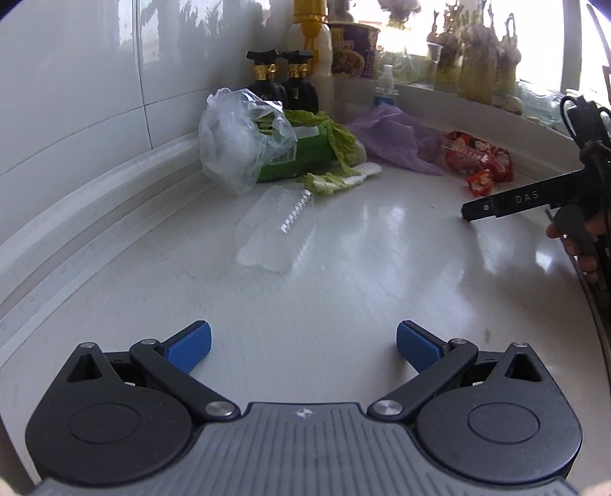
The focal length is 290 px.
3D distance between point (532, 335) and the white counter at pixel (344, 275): 5 inches
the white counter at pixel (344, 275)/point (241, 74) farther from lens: point (241, 74)
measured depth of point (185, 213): 9 inches
